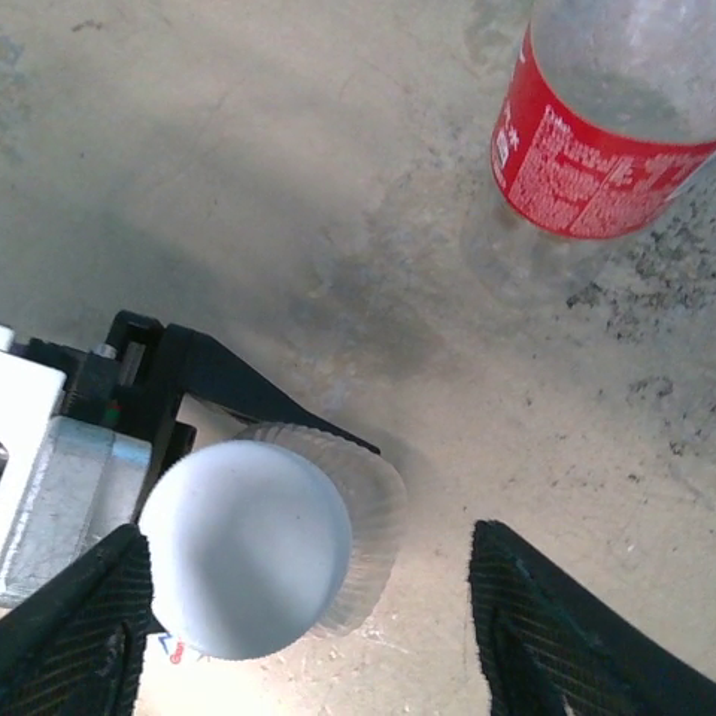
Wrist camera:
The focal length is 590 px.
1. Looking at this photo's reflection in a mirror, which side of the picture is the red-labelled bottle at (600, 142) on, right or left?
(A) right
(B) left
(B)
2. To centre the white cap at (249, 548) in a zoomed-in view, which direction should the image itself be dragged, right or left?
(A) right
(B) left
(A)
3. Imagine showing someone this image flipped left-to-right; which object would they see farther right, the red-labelled bottle at (600, 142) or the white cap at (249, 548)?
(A) the white cap
(B) the red-labelled bottle
(A)
4. A time-of-flight sensor at the camera times light round trips. Which gives the longer round trip: the red-labelled bottle at (600, 142) or the white cap at (249, 548)?
(A) the white cap
(B) the red-labelled bottle
(B)
5. If the camera moved only as far as the white cap at (249, 548) is away, would it still fall short of the red-labelled bottle at (600, 142)?
(A) yes
(B) no
(A)
